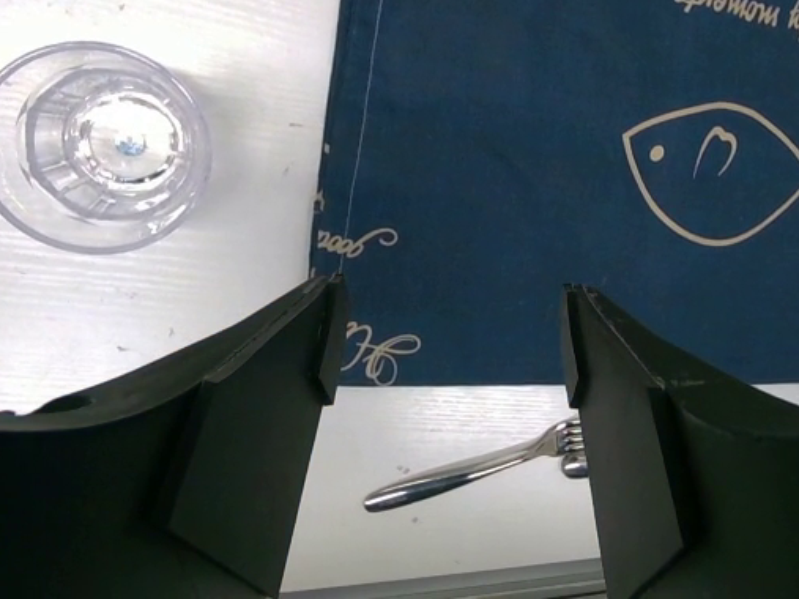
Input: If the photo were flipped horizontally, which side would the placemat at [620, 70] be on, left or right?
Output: left
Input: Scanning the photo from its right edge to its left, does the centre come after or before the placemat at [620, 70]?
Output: after
